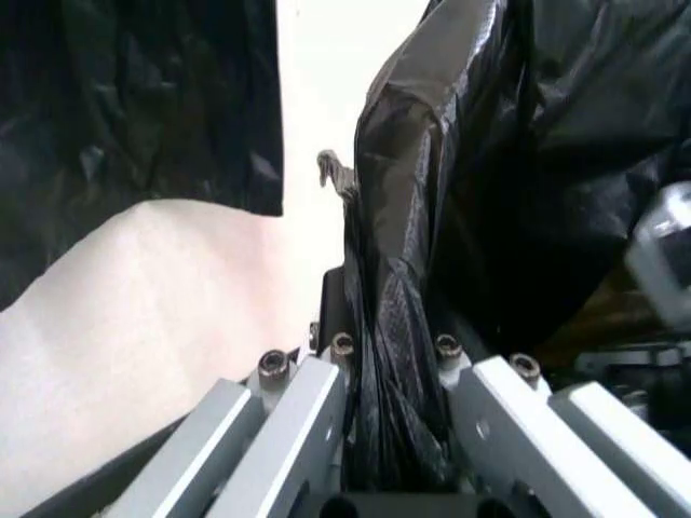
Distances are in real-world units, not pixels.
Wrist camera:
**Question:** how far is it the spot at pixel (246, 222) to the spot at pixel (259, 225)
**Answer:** About 2.1 centimetres, straight-line.

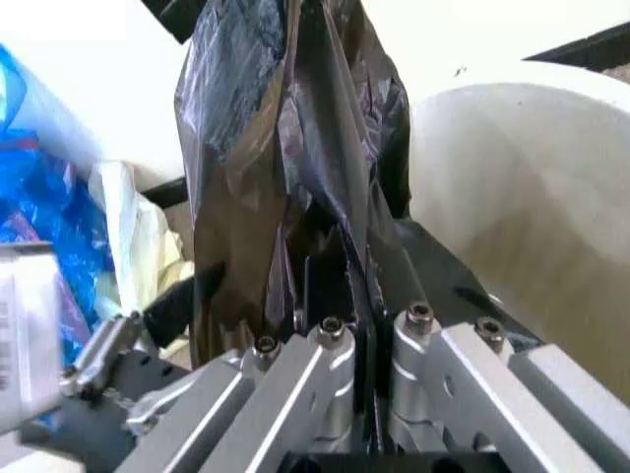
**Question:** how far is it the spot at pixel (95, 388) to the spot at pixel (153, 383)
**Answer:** About 2.0 centimetres, straight-line.

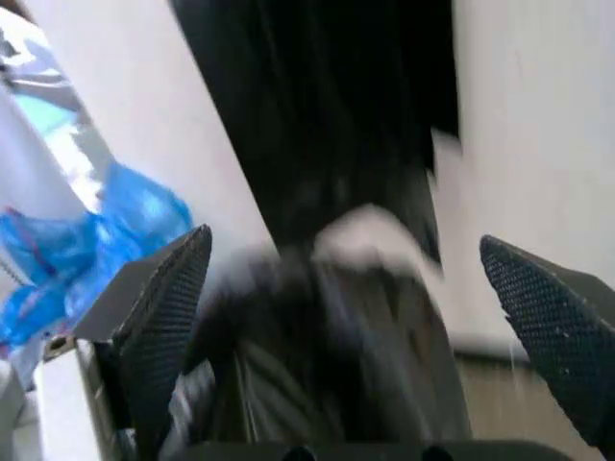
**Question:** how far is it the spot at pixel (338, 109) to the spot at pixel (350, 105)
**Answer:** About 1.7 centimetres, straight-line.

